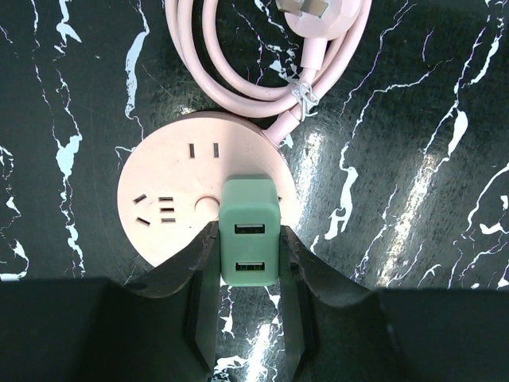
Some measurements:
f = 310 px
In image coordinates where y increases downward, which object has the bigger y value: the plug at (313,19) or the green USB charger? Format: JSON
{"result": "the green USB charger"}
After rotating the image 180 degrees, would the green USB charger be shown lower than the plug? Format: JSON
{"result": "no"}
